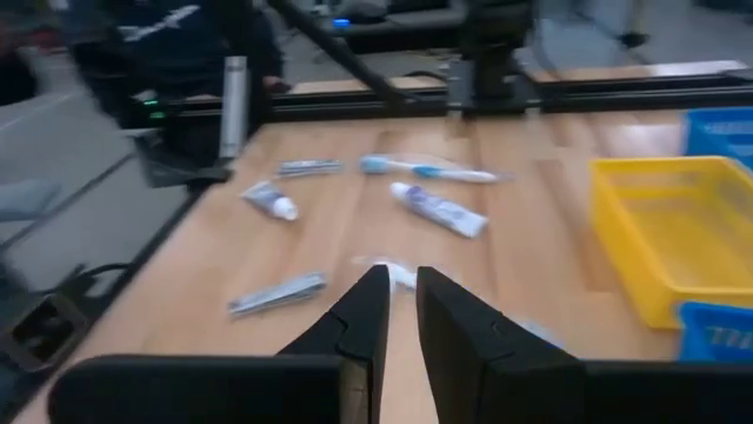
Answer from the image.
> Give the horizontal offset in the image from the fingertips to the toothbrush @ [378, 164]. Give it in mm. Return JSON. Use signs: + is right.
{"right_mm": -5}
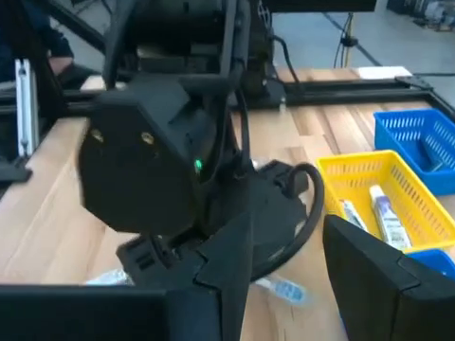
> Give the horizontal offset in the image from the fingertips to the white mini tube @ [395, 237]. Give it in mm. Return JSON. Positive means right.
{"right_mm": 139}
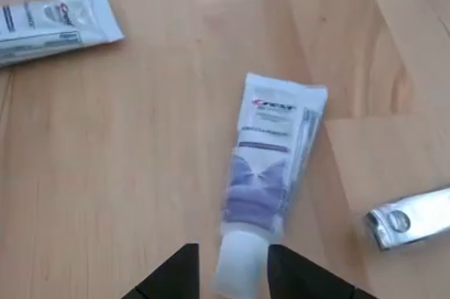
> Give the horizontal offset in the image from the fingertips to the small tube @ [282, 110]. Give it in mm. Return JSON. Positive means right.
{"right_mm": 22}
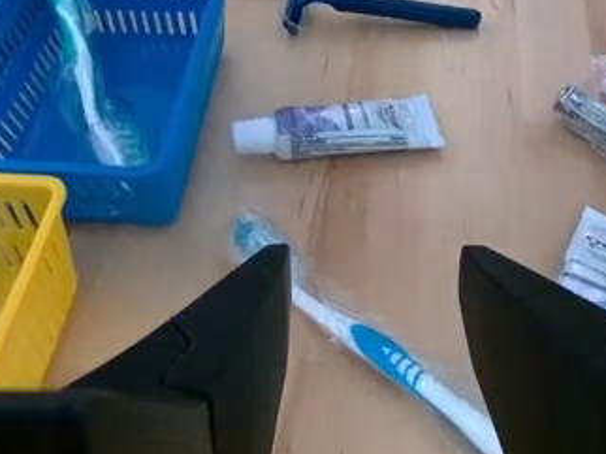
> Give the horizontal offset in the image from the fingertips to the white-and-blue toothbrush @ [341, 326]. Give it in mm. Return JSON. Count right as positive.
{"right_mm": -3}
